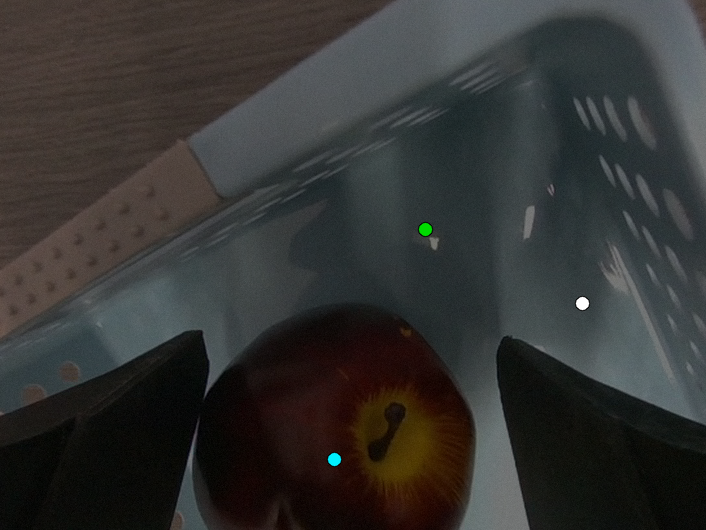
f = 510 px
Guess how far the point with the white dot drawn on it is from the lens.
15.1 cm
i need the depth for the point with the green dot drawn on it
15.7 cm
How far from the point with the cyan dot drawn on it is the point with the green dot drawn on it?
7.5 cm
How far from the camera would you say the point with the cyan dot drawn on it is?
11.1 cm
